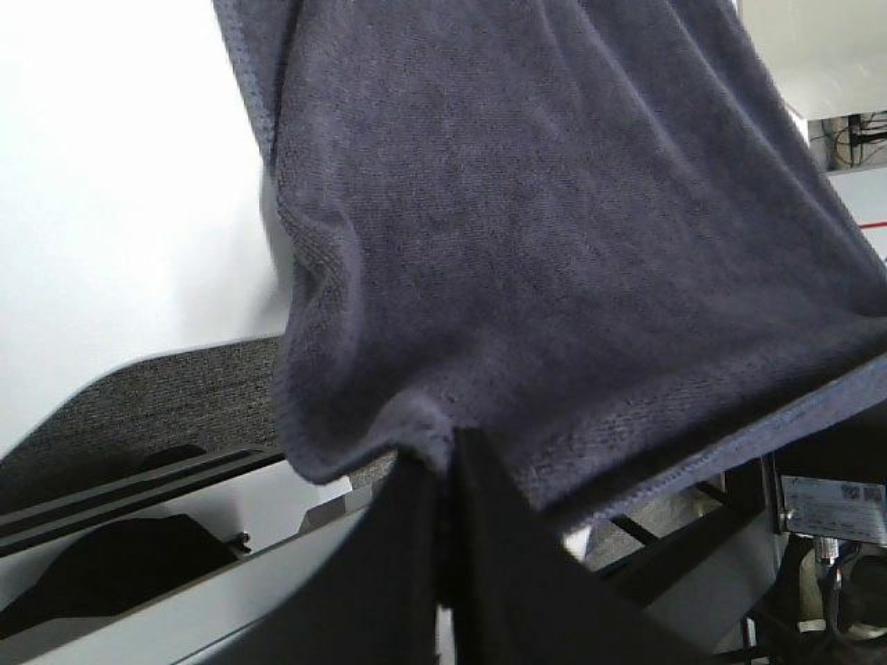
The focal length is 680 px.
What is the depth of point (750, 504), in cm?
46.7
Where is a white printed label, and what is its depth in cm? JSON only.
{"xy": [836, 509], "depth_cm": 46.3}
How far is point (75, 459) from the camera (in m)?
0.710
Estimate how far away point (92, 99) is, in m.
0.175
